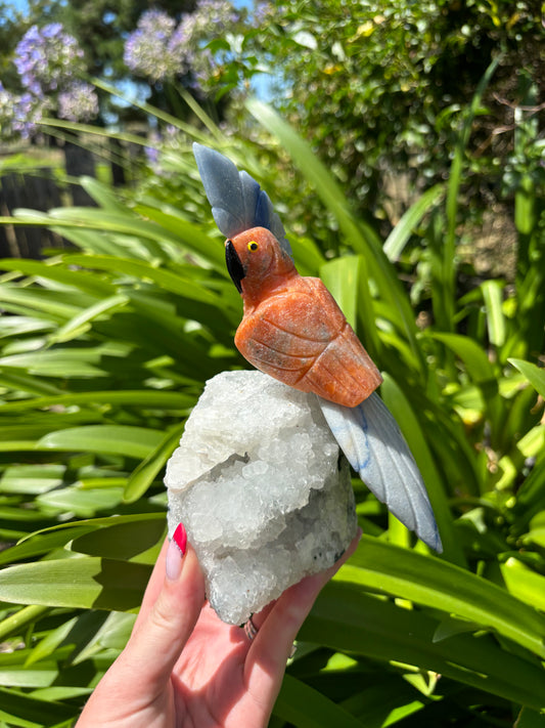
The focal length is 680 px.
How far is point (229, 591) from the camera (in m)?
0.255
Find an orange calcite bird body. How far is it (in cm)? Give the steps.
Pixel: (296, 324)
Opposite edges: (230, 240), (357, 403)
Size in the image = sqrt((357 - 230)**2 + (403 - 240)**2) = 207 px
True size ~ 7.5 cm
Distance from the camera = focal length * true size / size in the image = 680 * 7.5 / 207 = 24.6 cm
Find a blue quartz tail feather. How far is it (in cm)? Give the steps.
Pixel: (383, 462)
Opposite edges: (320, 398), (441, 550)
Size in the image = sqrt((441 - 320)**2 + (550 - 398)**2) = 194 px
True size ~ 6.7 cm
Distance from the camera = focal length * true size / size in the image = 680 * 6.7 / 194 = 23.5 cm
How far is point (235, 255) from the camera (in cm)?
24.1
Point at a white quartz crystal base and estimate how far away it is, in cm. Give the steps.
Pixel: (259, 490)
Opposite edges: (253, 372), (263, 605)
Size in the image = sqrt((263 - 253)**2 + (605 - 372)**2) = 233 px
True size ~ 9.0 cm
Distance from the camera = focal length * true size / size in the image = 680 * 9.0 / 233 = 26.3 cm
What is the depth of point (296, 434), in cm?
26.0
